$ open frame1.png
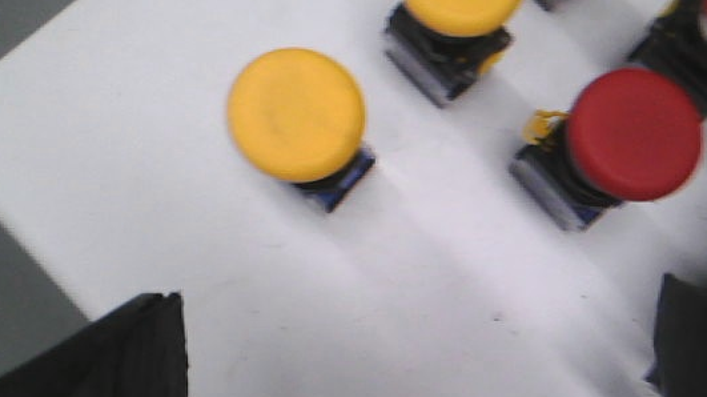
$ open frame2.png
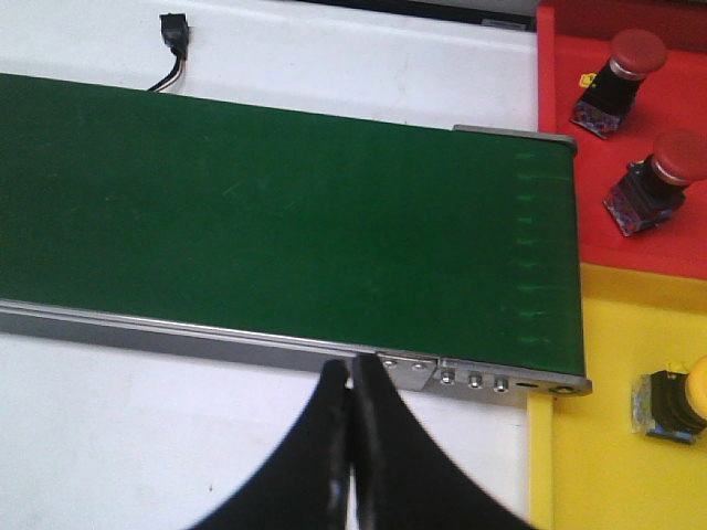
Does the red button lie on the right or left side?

Right.

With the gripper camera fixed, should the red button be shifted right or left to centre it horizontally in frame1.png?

Left.

